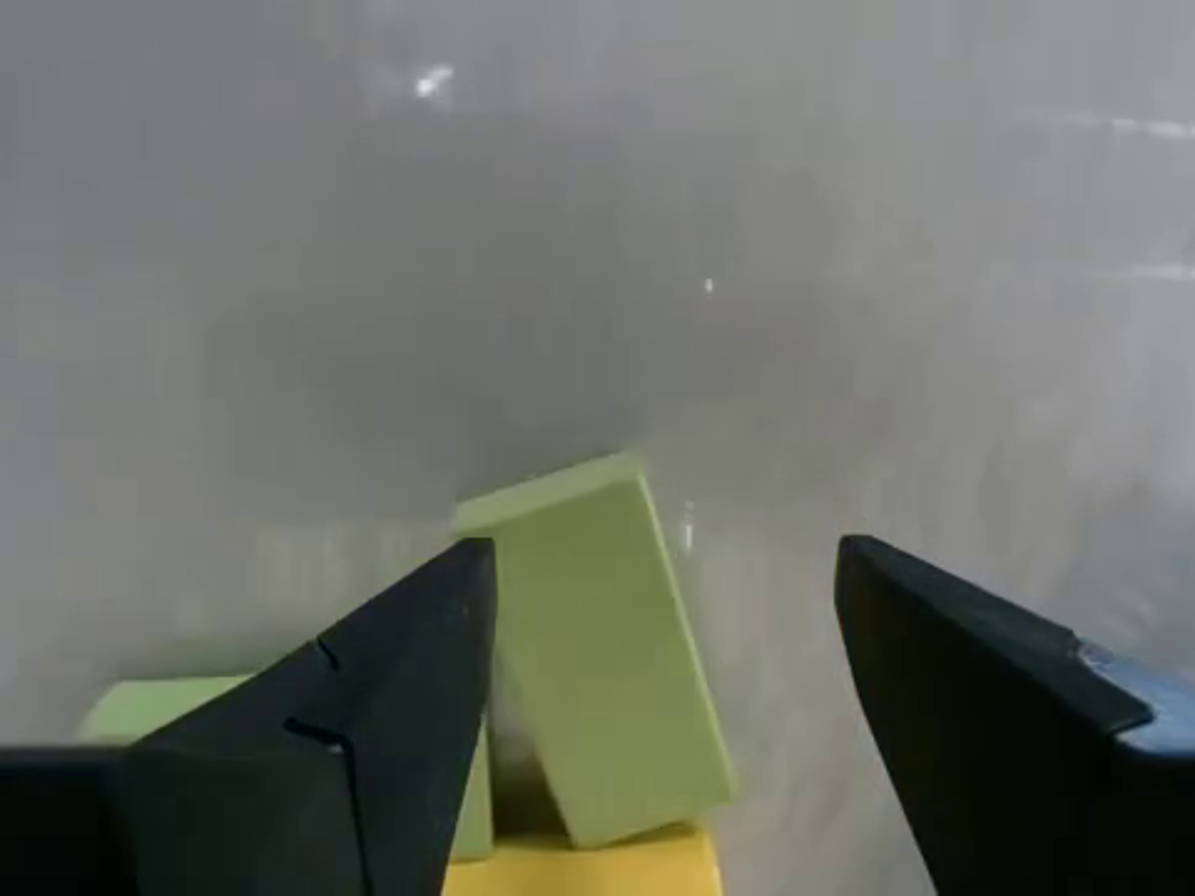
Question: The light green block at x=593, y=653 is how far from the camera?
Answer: 13.2 centimeters.

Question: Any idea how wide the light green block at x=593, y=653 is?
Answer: 3.1 centimeters.

